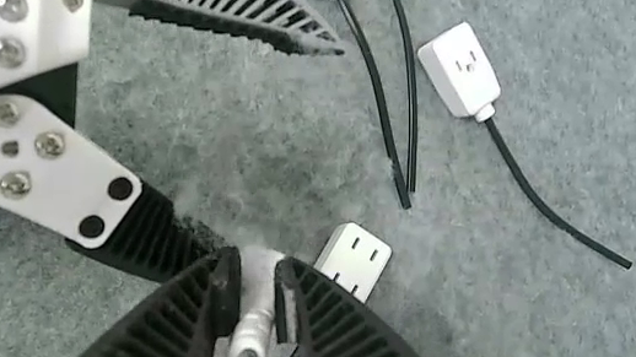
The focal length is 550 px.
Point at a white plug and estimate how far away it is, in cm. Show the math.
Location: (352, 259)
Edges: (328, 242), (380, 277)
Apparent size = sqrt((380 - 328)**2 + (277 - 242)**2) = 63 px
True size ~ 3.3 cm
Depth = focal length * true size / apparent size = 550 * 3.3 / 63 = 28.8 cm
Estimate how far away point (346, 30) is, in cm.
33.0
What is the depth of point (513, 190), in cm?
34.8
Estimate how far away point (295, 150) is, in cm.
31.0
